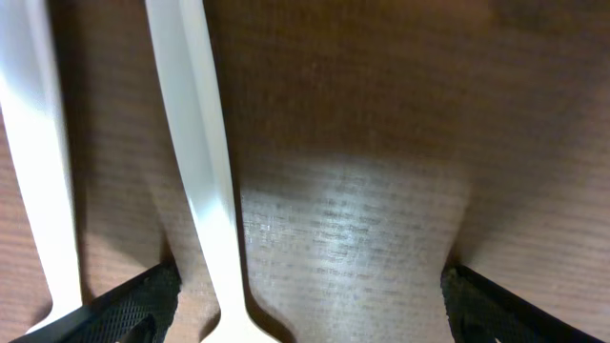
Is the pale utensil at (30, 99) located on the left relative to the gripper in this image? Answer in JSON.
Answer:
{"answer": true}
